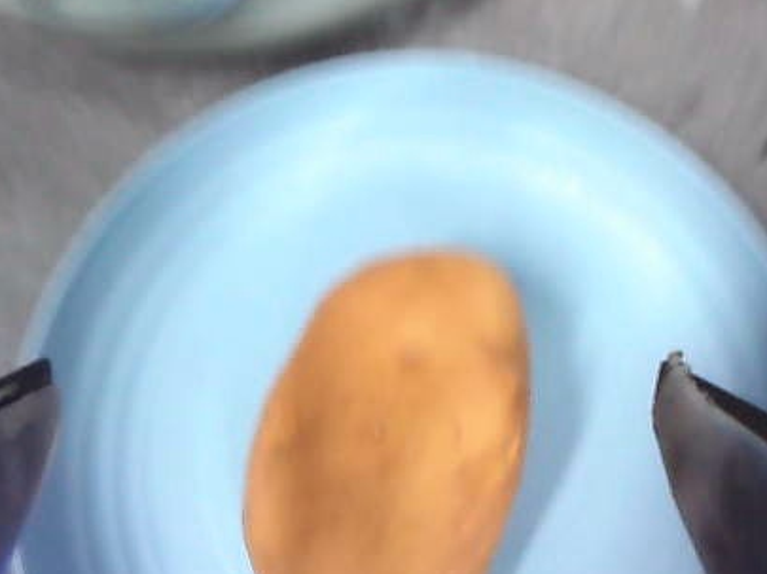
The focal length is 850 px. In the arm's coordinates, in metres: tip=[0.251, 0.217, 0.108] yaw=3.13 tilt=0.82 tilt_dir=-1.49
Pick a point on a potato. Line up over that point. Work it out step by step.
Potato: at (392, 438)
Going straight down, the gripper lands at: (375, 436)
Error right in the picture ≈ 0.004 m
Error up in the picture ≈ 0.000 m
Picture right, in the arm's axes = (cos(yaw), sin(yaw)) = (cos(3.13), sin(3.13)) = (-1.000, 0.012)
Picture up, in the arm's axes = (-sin(yaw), cos(yaw)) = (-0.012, -1.000)
Move = error right · picture right + error up · picture up = 0.004 · (-1.000, 0.012) + 0.000 · (-0.012, -1.000) = (-0.004, 0.000) m
Goal = tip + move = (0.251, 0.217) + (-0.004, 0.000) = (0.247, 0.217) m
Length of the move = √((-0.004)² + 0.000²) = 0.004 m
Lined up before moving (within 0.02 m)? 0.004 < 0.02, so yes
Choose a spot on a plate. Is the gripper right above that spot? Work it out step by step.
Plate: at (629, 203)
Going straight down, the gripper lands at: (375, 436)
Error right in the picture ≈ 0.067 m
Error up in the picture ≈ 0.073 m
Picture right, in the arm's axes = (cos(yaw), sin(yaw)) = (cos(3.13), sin(3.13)) = (-1.000, 0.012)
Picture up, in the arm's axes = (-sin(yaw), cos(yaw)) = (-0.012, -1.000)
Move = error right · picture right + error up · picture up = 0.067 · (-1.000, 0.012) + 0.073 · (-0.012, -1.000) = (-0.068, -0.072) m
Goal = tip + move = (0.251, 0.217) + (-0.068, -0.072) = (0.183, 0.145) m
Length of the move = √((-0.068)² + (-0.072)²) = 0.099 m
Lined up (within 0.02 m)? 0.099 ≥ 0.02, so no
